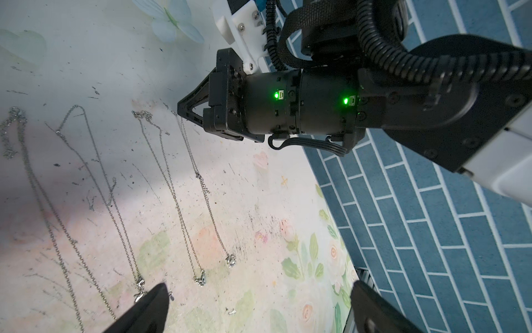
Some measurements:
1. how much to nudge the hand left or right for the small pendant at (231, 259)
Left: 3.8 centimeters.
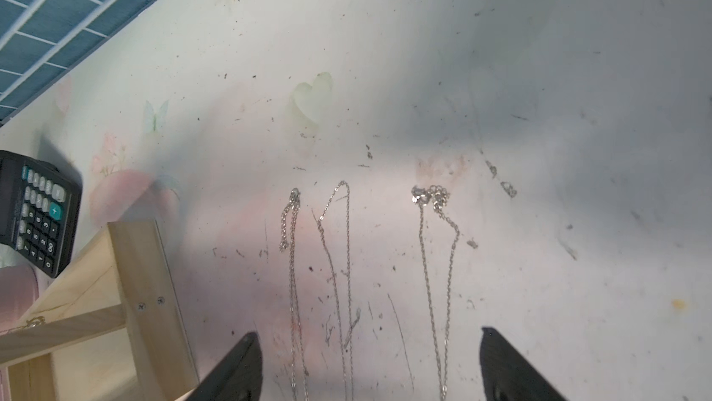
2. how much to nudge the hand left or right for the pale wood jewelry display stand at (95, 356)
Left: 31.0 centimeters.
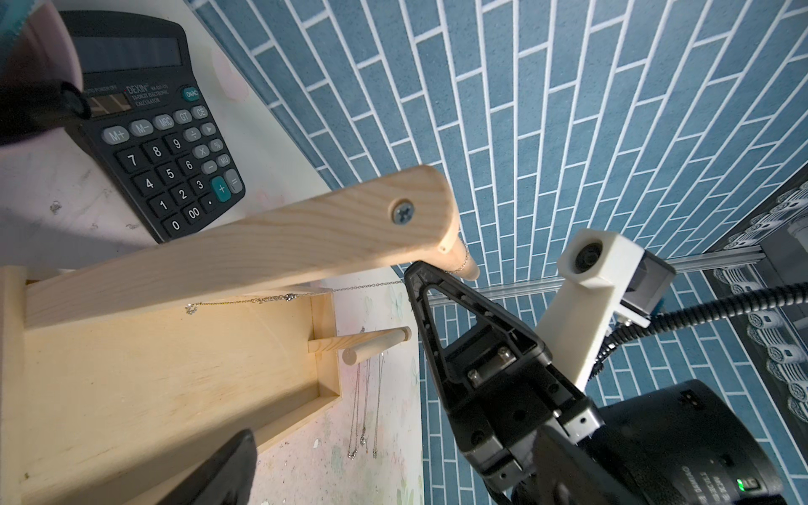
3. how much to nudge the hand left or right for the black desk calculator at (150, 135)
Left: 19.5 centimeters.
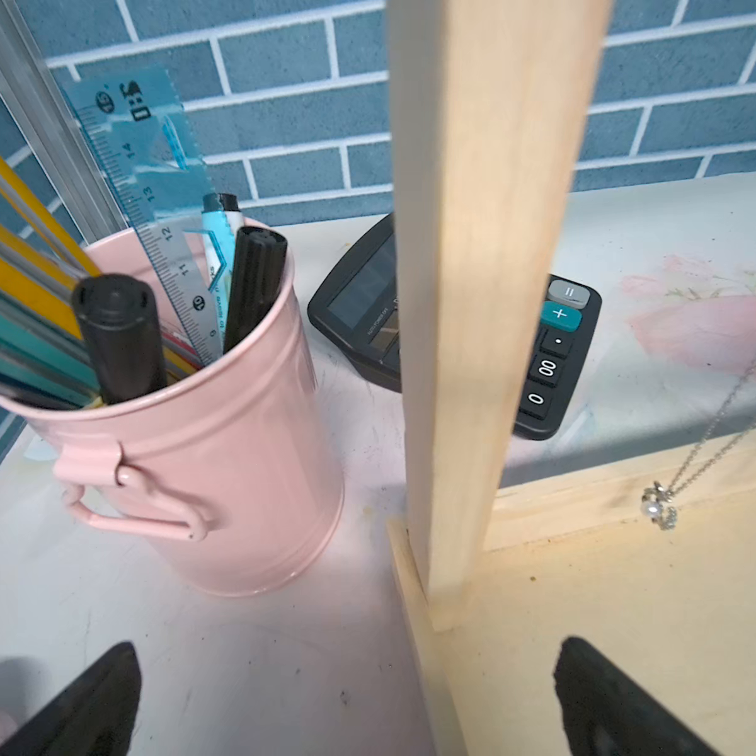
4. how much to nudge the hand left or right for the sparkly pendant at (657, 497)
Right: 12.3 centimeters.
